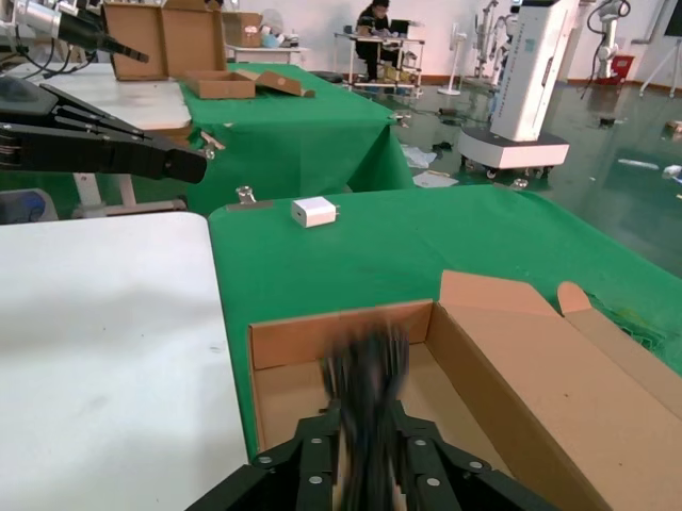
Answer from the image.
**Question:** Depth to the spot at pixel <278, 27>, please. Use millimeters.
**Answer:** 4560mm

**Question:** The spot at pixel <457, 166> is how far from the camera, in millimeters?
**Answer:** 3307mm

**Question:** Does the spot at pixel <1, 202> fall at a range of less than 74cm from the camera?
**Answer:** no

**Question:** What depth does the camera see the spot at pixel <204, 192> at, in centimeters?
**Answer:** 112.9cm

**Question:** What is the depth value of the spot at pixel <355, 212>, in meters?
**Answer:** 0.680m

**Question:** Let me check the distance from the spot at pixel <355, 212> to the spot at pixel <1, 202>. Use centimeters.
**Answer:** 161.3cm

